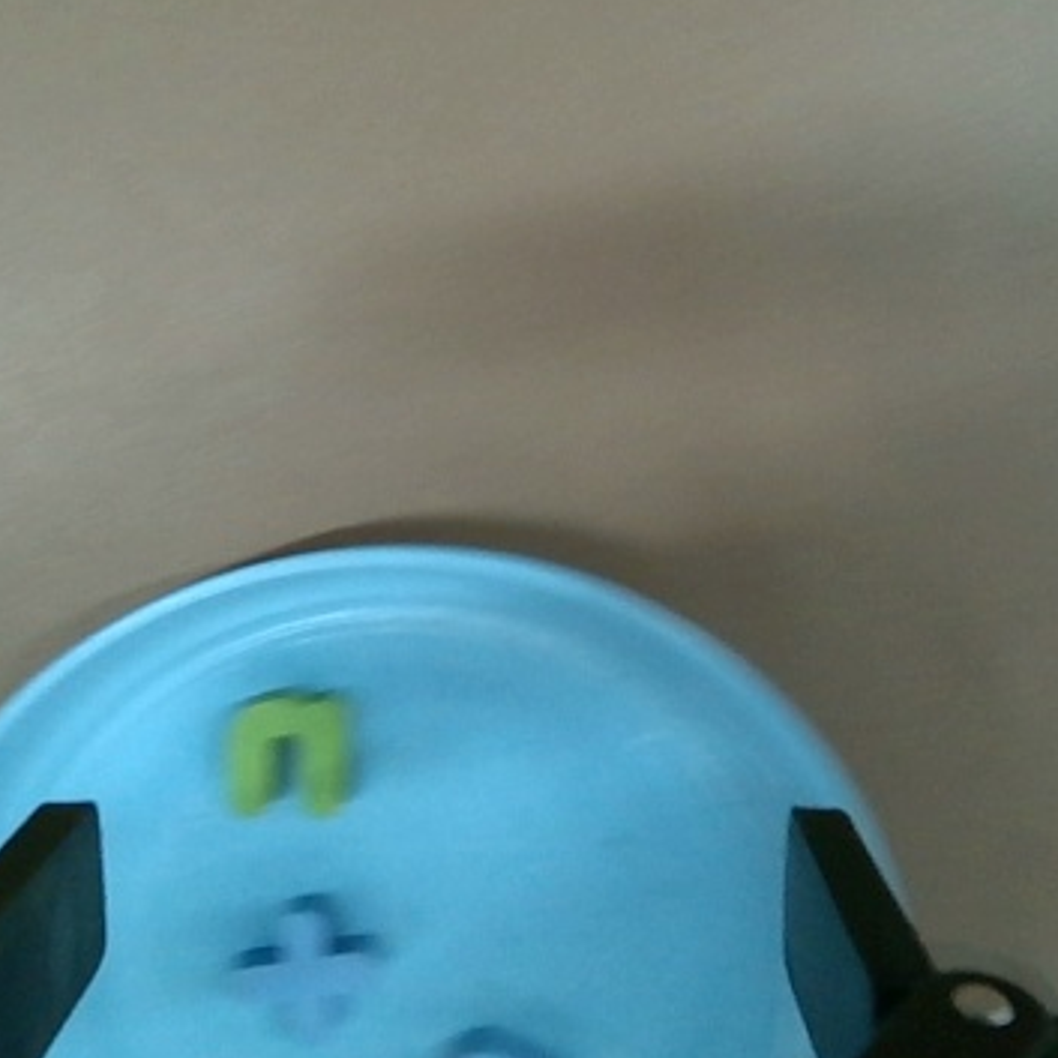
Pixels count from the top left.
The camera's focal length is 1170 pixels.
Question: What's the depth to the yellow-green letter seen at (289, 714), in millimetres?
Answer: 229 millimeters

Question: Teleop here, how wide is the yellow-green letter seen at (289, 714) so I can set the jaws, in millimetres?
Answer: 26 millimeters

Question: what depth is the blue cross-shaped letter seen at (313, 966) at
Give it in millimetres.
Answer: 238 millimeters

Question: How far apart, point to point, are the blue cross-shaped letter seen at (313, 966) and the yellow-green letter seen at (289, 714), in millimetres?
Answer: 55 millimeters

